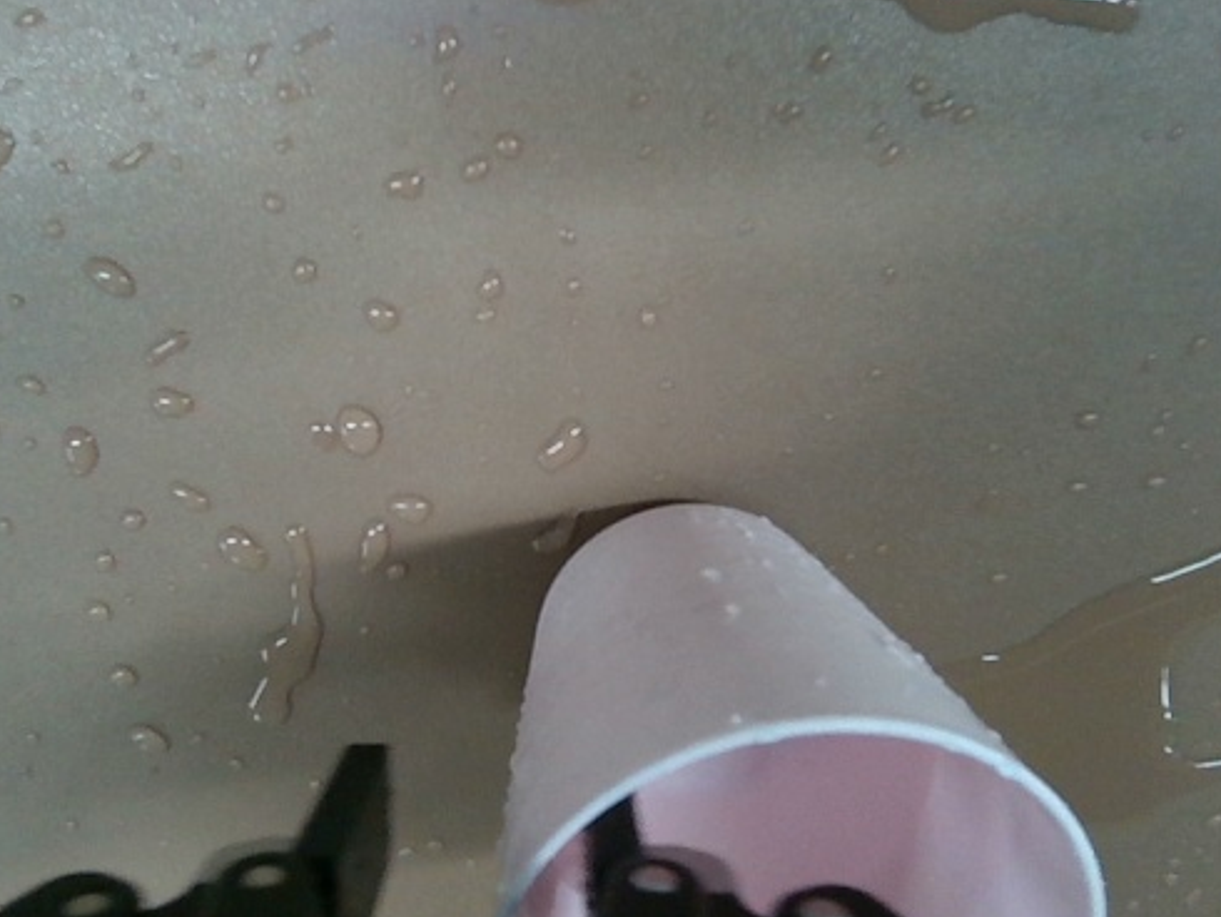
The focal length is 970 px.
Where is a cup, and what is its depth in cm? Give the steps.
Position in the image: (716, 681)
Edge pixels: (510, 788), (1018, 761)
Apparent span = √((1018 - 510)² + (788 - 761)²) = 509 px
Real span ≈ 6.3 cm
Distance from the camera = focal length × real span / apparent span = 970 × 6.3 / 509 = 12.0 cm
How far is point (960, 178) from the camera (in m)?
0.164
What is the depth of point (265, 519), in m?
0.184
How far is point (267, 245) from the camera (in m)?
0.164
